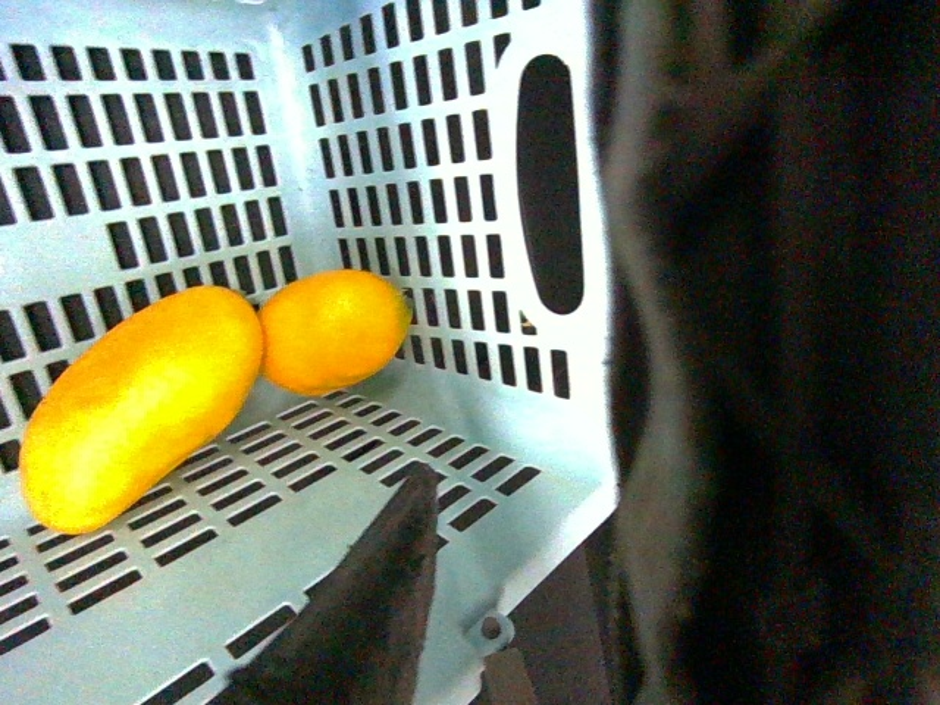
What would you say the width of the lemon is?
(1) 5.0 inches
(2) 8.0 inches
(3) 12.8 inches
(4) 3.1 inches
(4) 3.1 inches
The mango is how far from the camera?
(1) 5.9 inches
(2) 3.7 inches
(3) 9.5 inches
(3) 9.5 inches
